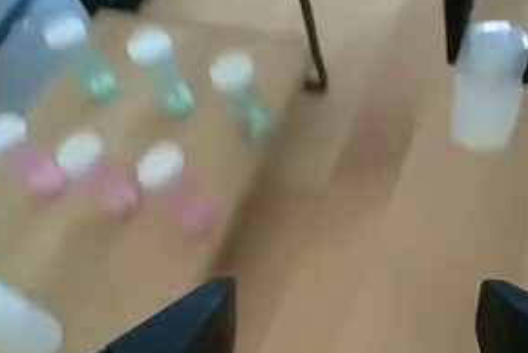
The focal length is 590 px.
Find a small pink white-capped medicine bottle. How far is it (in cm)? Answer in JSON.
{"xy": [163, 176], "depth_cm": 31.8}
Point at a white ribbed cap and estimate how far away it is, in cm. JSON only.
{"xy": [4, 128], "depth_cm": 36.0}
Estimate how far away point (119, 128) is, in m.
0.425
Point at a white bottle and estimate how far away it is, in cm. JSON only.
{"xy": [496, 44], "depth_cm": 27.0}
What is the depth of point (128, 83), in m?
0.448
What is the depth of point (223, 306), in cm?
9.3
